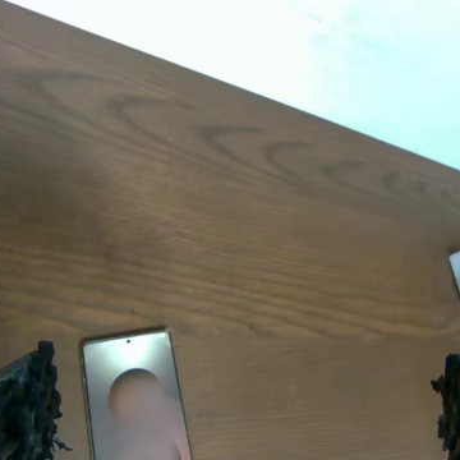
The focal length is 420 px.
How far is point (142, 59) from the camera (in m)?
0.52
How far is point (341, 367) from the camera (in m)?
0.49
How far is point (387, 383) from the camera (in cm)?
51.5
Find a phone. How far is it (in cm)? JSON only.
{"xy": [138, 432], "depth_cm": 33.7}
